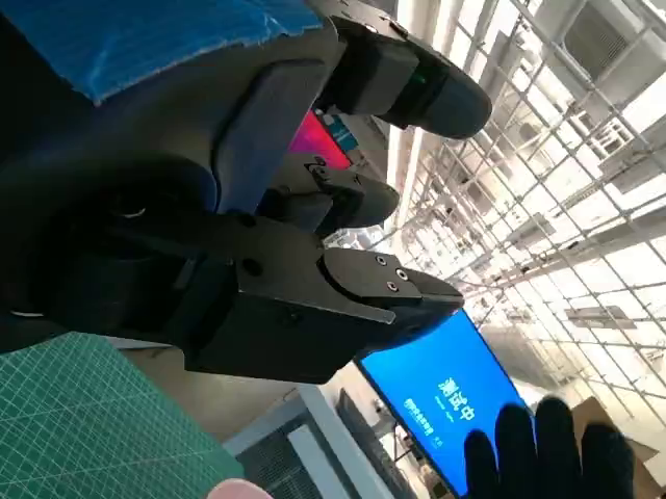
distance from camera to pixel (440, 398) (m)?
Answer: 1.141 m
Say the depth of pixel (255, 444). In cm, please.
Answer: 102.6 cm
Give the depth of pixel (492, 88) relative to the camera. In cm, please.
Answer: 366.7 cm
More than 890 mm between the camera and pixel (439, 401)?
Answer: yes
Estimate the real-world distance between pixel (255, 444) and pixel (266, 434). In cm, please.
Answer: 3.9 cm
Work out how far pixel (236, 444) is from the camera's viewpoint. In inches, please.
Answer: 40.8 in
